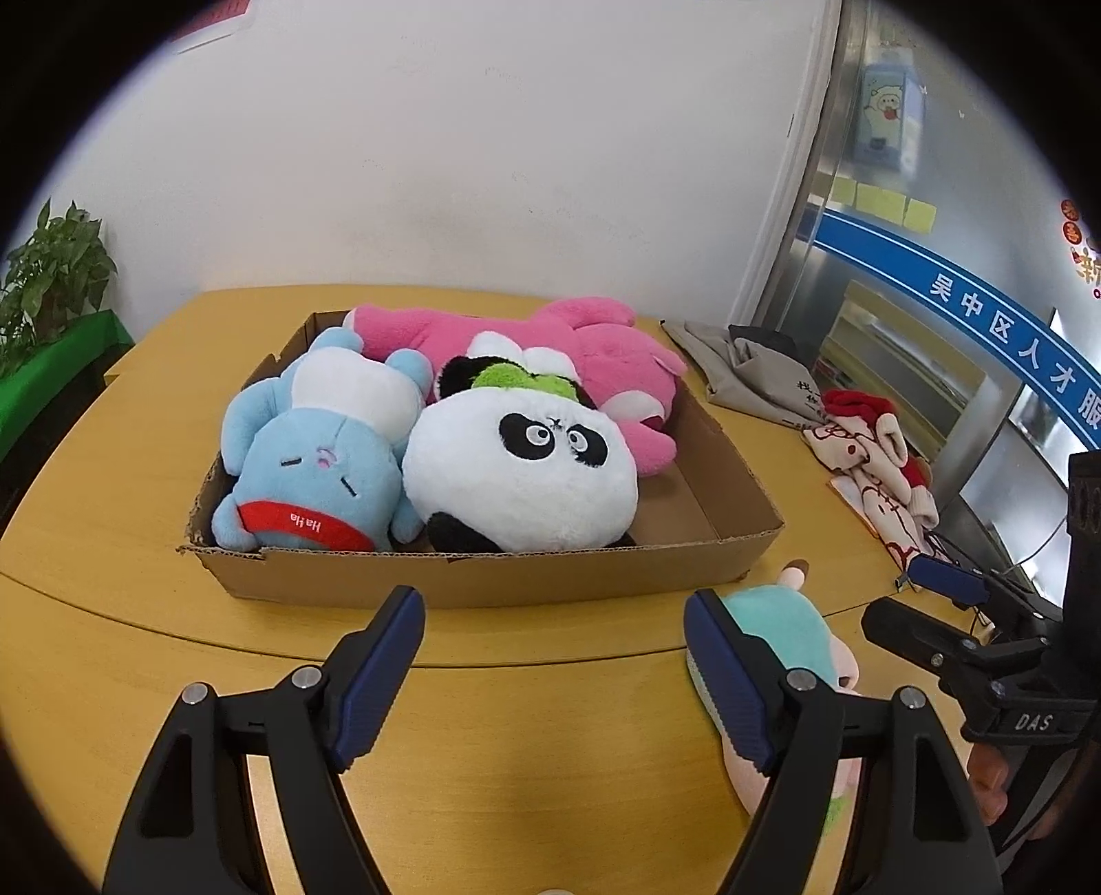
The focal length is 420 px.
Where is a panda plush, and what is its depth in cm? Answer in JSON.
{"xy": [514, 464], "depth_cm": 24.4}
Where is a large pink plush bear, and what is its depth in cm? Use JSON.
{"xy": [628, 374], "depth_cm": 40.3}
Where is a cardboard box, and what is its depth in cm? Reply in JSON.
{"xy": [705, 520], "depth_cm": 41.4}
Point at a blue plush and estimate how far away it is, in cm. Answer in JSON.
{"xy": [315, 439], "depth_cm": 23.5}
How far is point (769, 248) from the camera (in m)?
0.85
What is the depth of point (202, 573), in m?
0.24
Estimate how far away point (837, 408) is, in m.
0.60
